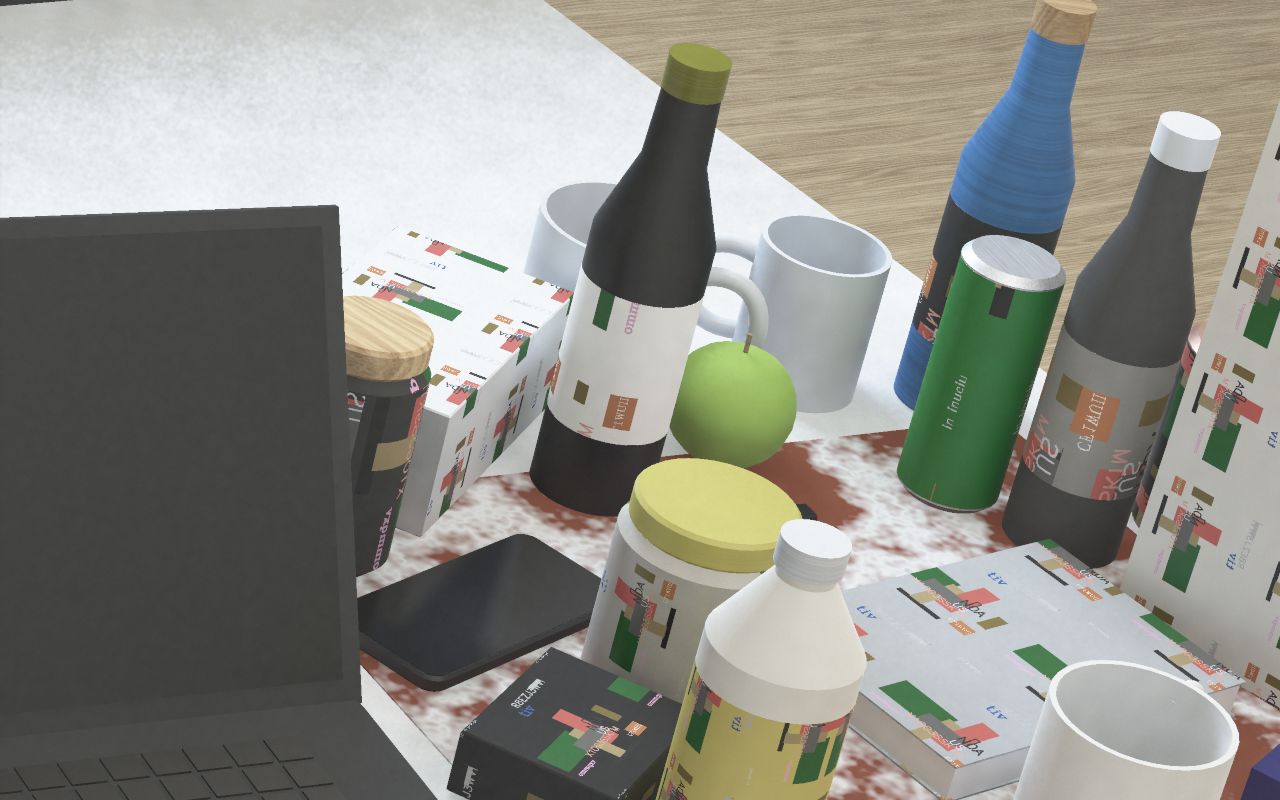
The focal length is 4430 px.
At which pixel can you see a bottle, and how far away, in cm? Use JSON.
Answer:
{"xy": [636, 301], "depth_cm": 207.1}

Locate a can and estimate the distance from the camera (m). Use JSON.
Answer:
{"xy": [980, 373], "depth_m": 2.171}

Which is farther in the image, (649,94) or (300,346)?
(649,94)

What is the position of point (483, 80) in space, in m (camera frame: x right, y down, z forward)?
(-0.090, -0.184, 2.548)

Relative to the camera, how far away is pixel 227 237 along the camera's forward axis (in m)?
1.873

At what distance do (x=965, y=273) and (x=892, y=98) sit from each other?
2096 mm

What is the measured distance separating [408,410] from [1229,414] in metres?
0.398

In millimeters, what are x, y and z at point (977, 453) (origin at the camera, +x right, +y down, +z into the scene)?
(167, 26, 2192)

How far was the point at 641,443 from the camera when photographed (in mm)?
2111

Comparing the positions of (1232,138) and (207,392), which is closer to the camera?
(207,392)

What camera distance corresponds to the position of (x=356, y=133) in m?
2.444

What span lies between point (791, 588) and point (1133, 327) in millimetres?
392

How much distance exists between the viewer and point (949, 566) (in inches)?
83.44

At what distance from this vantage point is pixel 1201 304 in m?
3.990

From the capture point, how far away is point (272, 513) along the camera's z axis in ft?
6.185

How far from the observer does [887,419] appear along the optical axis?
2288mm

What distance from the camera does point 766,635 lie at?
5.887ft

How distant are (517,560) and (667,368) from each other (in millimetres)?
121

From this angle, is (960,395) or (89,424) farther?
(960,395)
